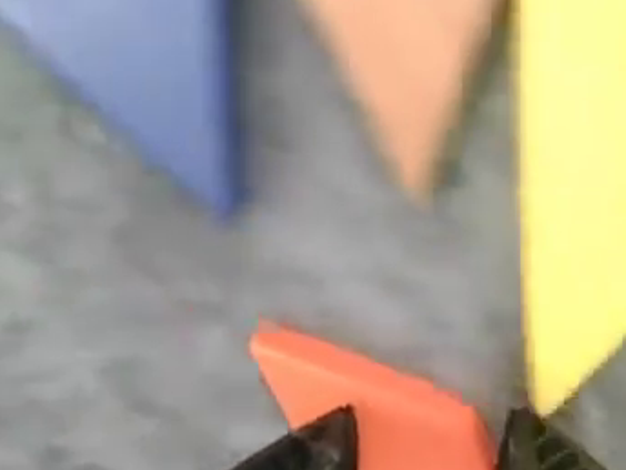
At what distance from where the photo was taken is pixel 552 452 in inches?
4.30

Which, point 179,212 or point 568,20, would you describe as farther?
point 179,212

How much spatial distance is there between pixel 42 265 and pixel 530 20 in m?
0.073

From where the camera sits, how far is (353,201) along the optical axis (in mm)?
112

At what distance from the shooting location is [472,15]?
0.308ft

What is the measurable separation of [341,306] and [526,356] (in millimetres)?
28

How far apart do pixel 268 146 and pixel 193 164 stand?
0.013m

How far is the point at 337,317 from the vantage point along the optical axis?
0.388 ft

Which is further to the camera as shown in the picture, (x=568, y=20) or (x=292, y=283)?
(x=292, y=283)

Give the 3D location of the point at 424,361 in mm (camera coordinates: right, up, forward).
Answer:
(16, -19, 119)

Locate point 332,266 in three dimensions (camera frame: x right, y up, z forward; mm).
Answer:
(3, -4, 116)

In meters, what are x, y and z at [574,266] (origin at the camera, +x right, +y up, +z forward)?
(0.034, -0.004, 0.104)

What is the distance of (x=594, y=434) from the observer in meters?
0.121

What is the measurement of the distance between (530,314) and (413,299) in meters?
0.017

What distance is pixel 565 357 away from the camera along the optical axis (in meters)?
0.110

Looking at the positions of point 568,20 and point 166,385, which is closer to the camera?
point 568,20

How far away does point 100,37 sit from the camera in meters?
0.098

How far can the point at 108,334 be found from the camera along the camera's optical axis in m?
0.123

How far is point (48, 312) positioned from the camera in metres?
0.122

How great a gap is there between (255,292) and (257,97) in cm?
2.7
